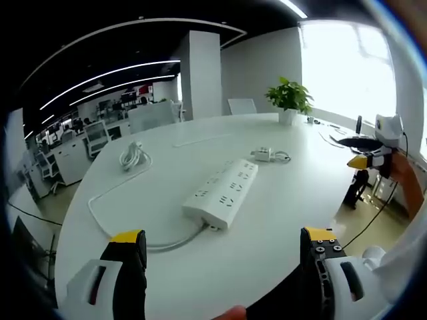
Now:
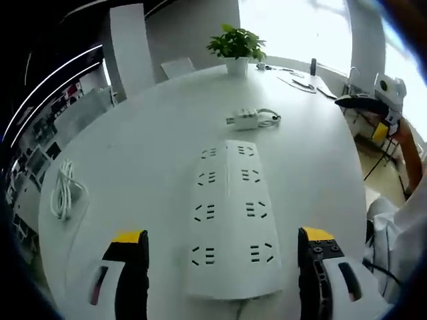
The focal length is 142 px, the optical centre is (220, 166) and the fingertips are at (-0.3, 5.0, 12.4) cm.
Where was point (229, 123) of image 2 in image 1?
[251, 154]
